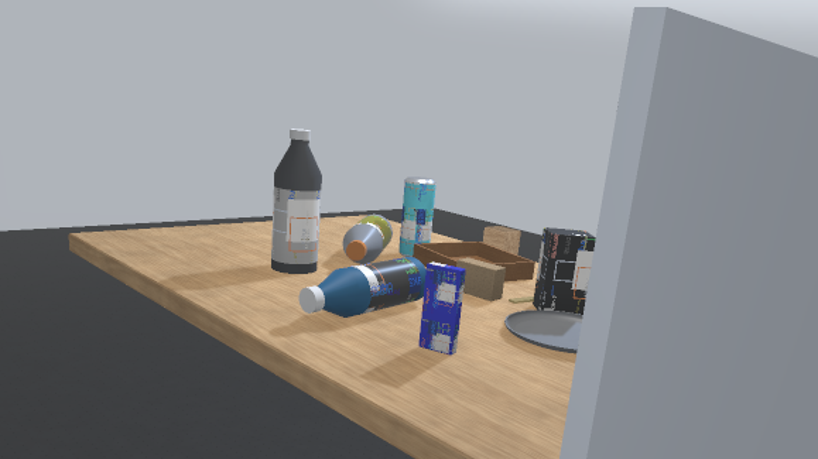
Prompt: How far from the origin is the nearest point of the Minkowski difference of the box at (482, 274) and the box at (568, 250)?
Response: about 45 millimetres

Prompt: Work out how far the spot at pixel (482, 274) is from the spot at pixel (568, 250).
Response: about 130 millimetres

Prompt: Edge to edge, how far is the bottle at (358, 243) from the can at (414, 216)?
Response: about 15 millimetres

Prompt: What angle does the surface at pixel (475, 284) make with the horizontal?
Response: about 90 deg

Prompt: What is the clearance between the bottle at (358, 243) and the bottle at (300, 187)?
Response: about 42 millimetres

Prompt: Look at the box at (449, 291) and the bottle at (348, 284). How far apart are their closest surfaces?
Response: about 94 millimetres

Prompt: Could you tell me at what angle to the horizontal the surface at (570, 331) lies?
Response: about 0 deg

